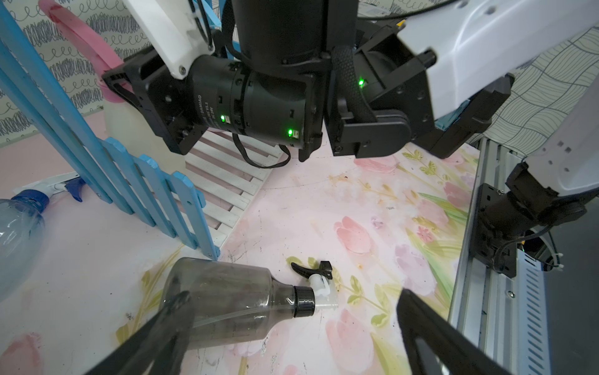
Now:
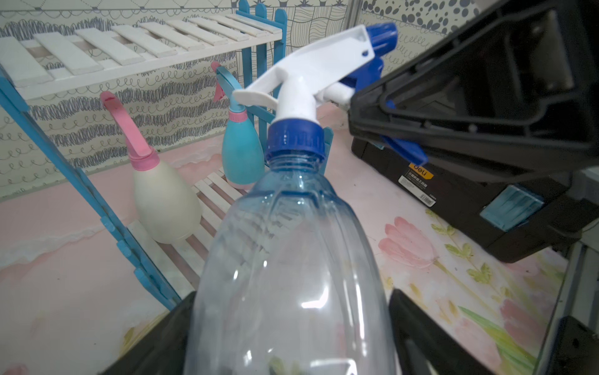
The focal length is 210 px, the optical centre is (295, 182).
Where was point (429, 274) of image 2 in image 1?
[394, 175]
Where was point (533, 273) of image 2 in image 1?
[460, 162]
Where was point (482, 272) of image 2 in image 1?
[430, 168]
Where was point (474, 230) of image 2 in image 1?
[421, 138]
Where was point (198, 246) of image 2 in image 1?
hidden
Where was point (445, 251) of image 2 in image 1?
[403, 157]
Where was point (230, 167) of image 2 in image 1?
hidden
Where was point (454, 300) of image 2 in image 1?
[414, 189]
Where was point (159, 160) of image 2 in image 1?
hidden
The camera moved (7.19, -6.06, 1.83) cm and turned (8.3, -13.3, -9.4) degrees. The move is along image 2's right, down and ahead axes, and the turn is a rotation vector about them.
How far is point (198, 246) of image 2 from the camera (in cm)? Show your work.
Match in image 1: hidden, so can't triangulate
Estimated depth ≈ 35.1 cm
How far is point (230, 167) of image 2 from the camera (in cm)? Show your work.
Match in image 1: hidden, so can't triangulate
Estimated depth ≈ 40.2 cm
